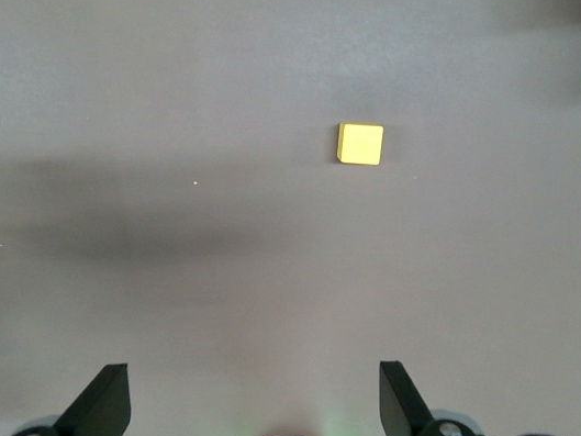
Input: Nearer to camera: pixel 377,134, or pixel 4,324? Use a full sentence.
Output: Between pixel 4,324 and pixel 377,134, the nearer to the camera turns out to be pixel 377,134.
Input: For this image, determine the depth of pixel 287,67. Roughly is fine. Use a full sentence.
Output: The distance from the camera to pixel 287,67 is 22 inches.
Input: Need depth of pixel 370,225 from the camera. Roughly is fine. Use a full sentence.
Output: In camera coordinates, pixel 370,225 has a depth of 25 inches.
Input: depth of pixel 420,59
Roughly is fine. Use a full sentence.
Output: The camera sees pixel 420,59 at a depth of 22 inches.
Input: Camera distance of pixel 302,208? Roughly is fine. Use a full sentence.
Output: The depth at pixel 302,208 is 24 inches.
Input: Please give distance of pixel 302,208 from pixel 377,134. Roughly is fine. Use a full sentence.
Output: Between pixel 302,208 and pixel 377,134, the distance is 6 inches.
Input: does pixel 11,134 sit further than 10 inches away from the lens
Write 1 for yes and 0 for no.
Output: 1
